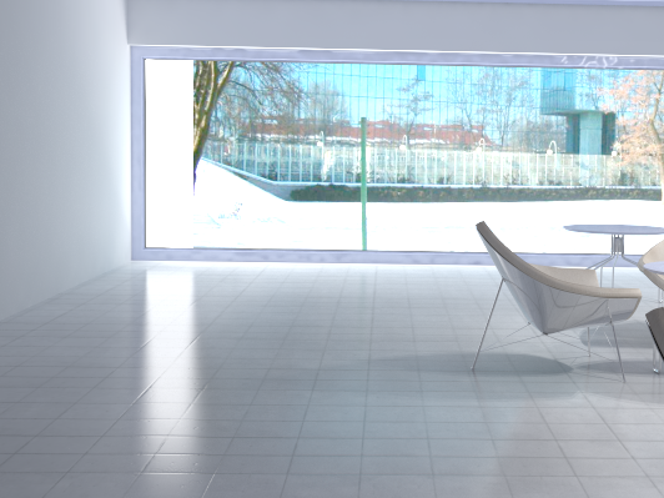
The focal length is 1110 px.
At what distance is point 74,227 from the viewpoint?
8.68 m

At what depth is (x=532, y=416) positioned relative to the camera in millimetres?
4636

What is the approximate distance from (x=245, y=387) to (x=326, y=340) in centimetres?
130

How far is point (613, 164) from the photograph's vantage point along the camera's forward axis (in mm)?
11947

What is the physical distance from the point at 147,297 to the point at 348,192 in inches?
172

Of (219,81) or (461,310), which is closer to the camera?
(461,310)

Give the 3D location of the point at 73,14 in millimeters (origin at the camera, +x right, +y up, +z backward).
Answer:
(-1950, 1776, -8556)

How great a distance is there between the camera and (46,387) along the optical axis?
5.19 m

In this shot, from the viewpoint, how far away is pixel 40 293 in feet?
25.9

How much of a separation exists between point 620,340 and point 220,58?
5352 millimetres

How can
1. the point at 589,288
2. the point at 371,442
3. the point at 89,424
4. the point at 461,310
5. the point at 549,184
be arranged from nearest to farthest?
the point at 371,442 → the point at 89,424 → the point at 589,288 → the point at 461,310 → the point at 549,184

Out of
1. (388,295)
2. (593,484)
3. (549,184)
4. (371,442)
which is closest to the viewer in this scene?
(593,484)

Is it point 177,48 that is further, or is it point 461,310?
point 177,48

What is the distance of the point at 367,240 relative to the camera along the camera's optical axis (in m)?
12.2

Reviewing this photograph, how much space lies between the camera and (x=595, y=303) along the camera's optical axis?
5.20 metres

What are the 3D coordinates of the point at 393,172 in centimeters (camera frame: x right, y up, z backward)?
(68, 83, -1208)

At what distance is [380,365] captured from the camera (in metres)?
5.71

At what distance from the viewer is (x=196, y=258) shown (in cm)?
1061

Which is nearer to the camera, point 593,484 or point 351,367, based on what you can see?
point 593,484

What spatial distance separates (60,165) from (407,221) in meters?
4.75

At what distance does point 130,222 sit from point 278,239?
6.90 feet

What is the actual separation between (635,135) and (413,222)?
8.60 feet

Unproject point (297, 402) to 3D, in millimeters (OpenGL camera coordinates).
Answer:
(-148, -673, -4893)
